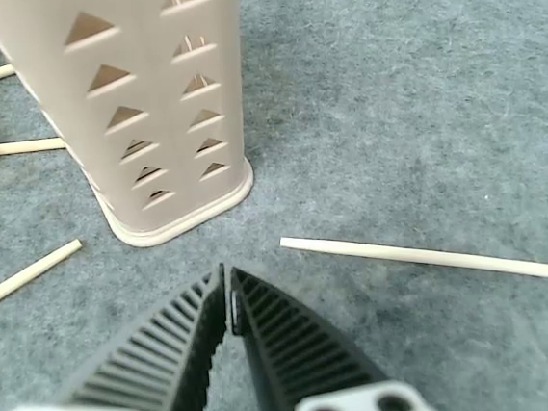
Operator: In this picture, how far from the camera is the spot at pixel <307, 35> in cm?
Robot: 24.1 centimetres.
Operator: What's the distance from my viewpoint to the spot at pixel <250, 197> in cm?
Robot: 19.7 centimetres.
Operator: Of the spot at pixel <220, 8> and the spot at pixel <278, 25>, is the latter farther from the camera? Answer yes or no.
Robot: Yes.
